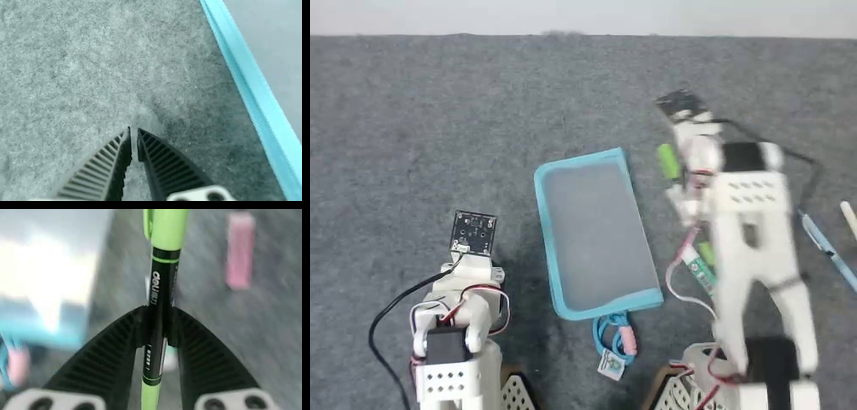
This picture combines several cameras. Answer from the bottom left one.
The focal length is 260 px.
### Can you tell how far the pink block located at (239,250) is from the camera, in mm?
213

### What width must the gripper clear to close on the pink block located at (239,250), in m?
0.022

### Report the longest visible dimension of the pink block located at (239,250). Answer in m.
0.065

